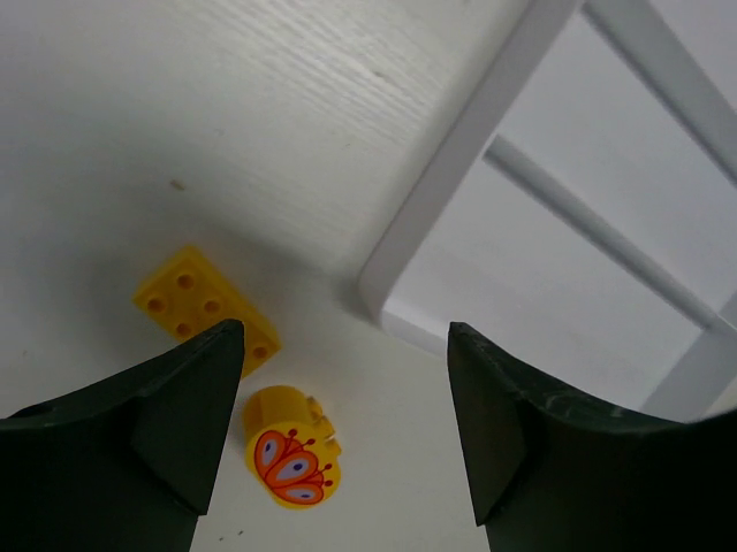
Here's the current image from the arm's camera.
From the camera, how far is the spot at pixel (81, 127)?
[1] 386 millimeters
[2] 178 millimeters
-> [2] 178 millimeters
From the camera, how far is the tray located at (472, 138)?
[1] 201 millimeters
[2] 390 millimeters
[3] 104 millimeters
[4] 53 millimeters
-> [1] 201 millimeters
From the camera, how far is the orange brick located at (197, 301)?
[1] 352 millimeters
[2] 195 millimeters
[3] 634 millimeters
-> [2] 195 millimeters
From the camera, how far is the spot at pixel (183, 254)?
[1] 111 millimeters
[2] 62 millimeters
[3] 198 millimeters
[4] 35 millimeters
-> [3] 198 millimeters
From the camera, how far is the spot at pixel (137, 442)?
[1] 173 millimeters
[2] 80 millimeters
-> [2] 80 millimeters
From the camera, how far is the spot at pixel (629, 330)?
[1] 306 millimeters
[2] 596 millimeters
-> [1] 306 millimeters
